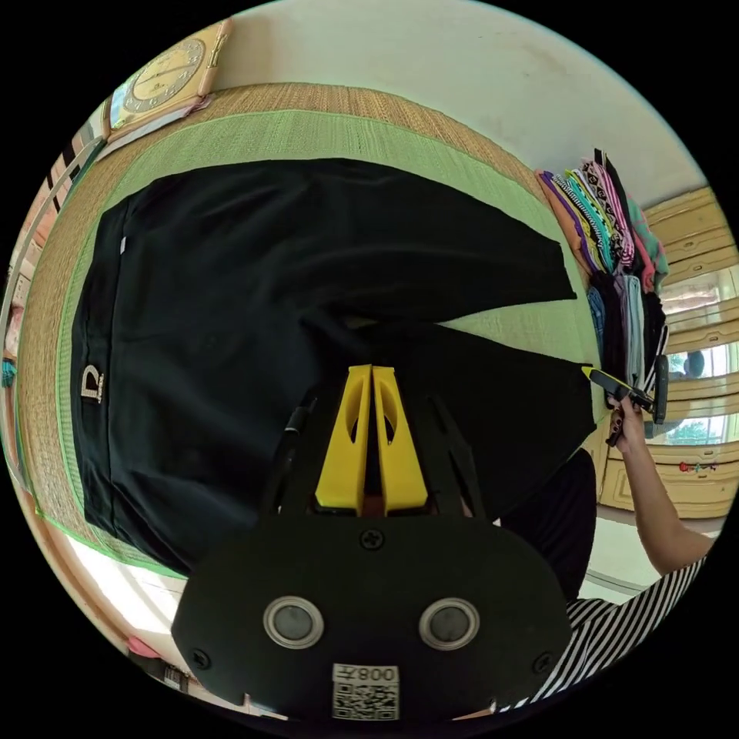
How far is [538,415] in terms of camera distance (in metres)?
0.274

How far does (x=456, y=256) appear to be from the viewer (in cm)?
24.8

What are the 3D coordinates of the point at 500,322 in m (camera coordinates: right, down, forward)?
(0.182, -0.078, 0.277)

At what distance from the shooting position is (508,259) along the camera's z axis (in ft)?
0.925

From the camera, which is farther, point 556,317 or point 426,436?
point 556,317

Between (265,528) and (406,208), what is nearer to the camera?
(265,528)

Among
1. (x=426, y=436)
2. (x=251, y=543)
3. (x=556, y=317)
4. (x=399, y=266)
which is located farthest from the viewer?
(x=556, y=317)

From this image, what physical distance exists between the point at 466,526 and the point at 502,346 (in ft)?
0.936

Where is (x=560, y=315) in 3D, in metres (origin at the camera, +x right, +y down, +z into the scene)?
(0.400, -0.131, 0.353)

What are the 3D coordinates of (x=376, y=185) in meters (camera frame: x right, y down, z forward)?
(0.002, -0.262, 0.227)

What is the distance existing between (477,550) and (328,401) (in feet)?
0.268

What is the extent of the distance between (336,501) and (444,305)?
0.243 m

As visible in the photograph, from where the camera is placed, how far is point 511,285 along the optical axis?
0.932 ft

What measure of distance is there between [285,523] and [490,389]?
25.3 cm

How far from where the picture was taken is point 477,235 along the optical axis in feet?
0.891

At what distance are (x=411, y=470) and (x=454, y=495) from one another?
0.056 ft

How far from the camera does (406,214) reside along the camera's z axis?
0.249m

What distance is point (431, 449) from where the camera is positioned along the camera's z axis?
0.077 metres

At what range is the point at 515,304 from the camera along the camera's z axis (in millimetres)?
292

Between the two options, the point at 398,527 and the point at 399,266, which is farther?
the point at 399,266

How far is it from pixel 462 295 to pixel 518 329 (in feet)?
0.401

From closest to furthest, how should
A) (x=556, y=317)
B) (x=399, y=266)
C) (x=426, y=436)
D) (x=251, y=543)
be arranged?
(x=251, y=543), (x=426, y=436), (x=399, y=266), (x=556, y=317)

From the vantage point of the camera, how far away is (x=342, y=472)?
0.070 metres
